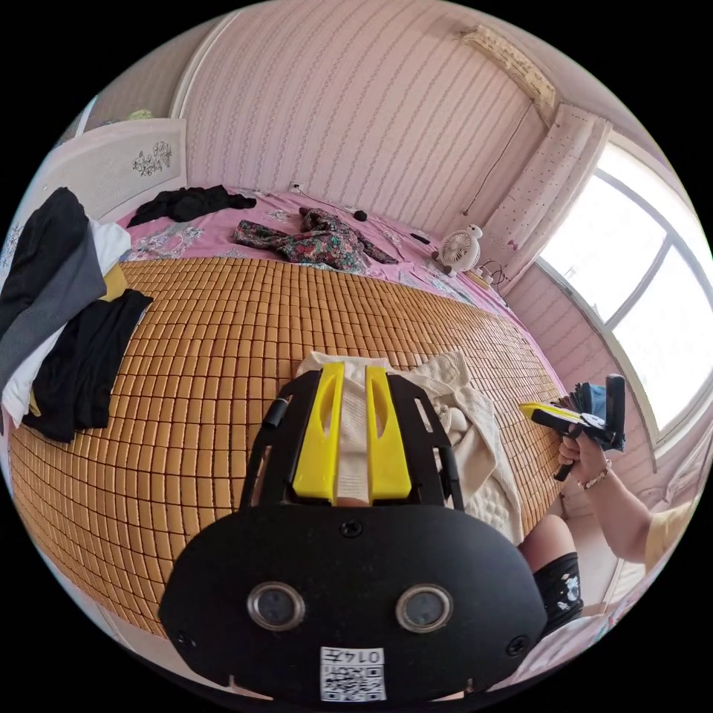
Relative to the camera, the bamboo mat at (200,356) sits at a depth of 14.2 inches.
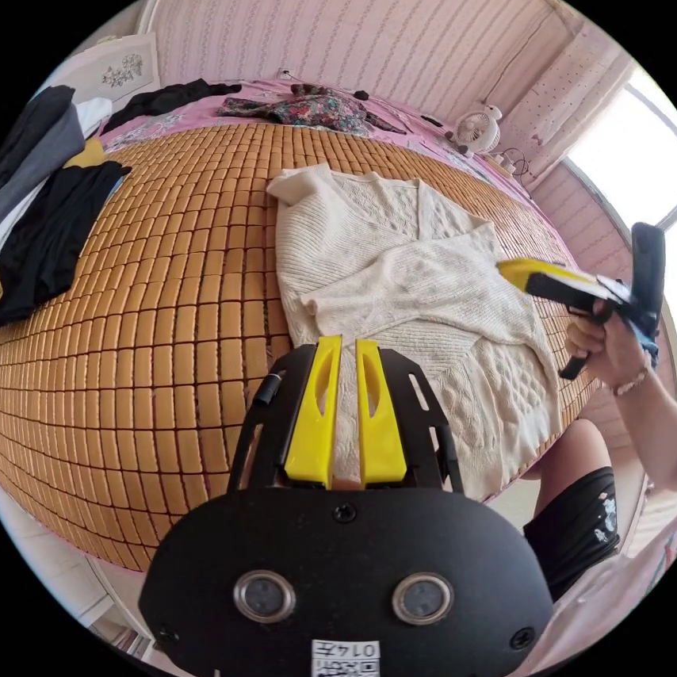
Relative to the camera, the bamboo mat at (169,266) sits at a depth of 10.2 inches.
